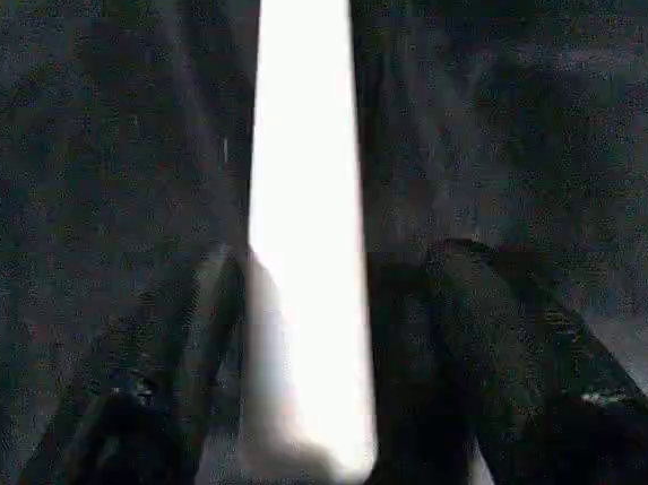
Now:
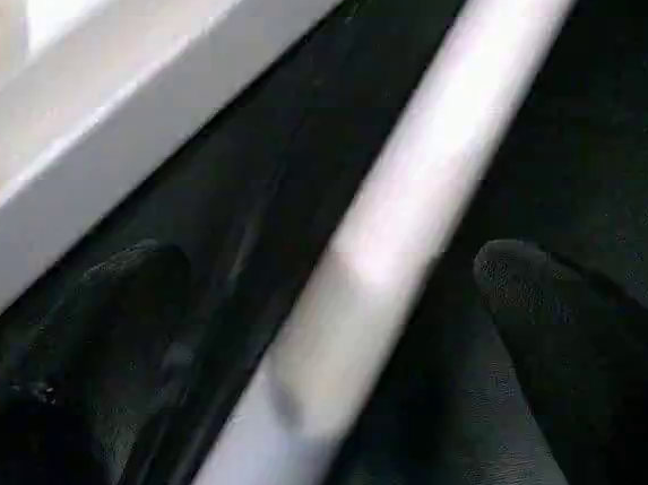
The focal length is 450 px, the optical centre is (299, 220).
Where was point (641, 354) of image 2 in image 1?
on the gripper
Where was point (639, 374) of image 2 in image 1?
on the gripper
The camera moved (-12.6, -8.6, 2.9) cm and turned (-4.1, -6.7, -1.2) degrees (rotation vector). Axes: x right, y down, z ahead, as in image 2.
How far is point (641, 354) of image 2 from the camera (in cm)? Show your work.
Same point in image 1: it moves with the camera, so can't triangulate
Depth by eye ≈ 6.0 cm
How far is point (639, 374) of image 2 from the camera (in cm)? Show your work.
Same point in image 1: it moves with the camera, so can't triangulate
Depth by eye ≈ 6.0 cm
